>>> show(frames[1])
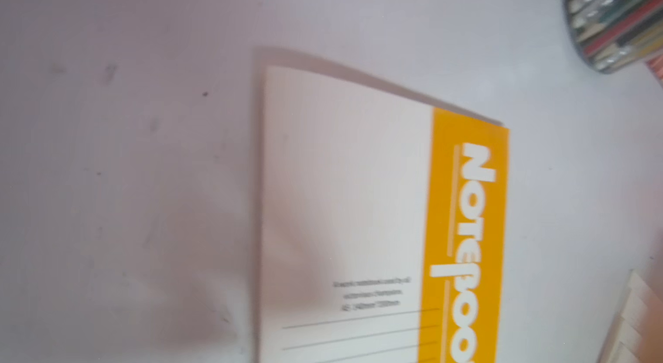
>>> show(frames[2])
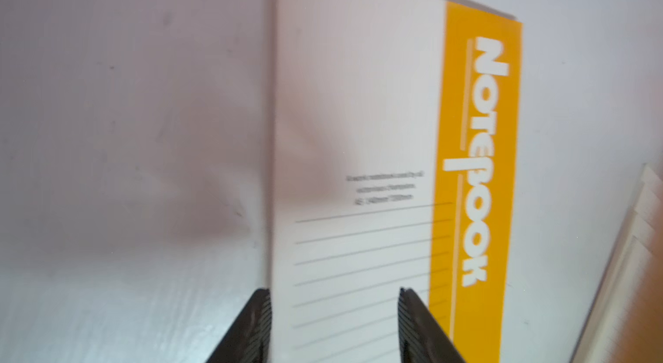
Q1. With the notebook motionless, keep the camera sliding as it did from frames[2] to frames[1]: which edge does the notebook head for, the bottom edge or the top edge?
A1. The bottom edge

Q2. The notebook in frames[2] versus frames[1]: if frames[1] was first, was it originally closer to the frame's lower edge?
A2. Yes

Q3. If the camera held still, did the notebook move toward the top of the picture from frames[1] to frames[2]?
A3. Yes

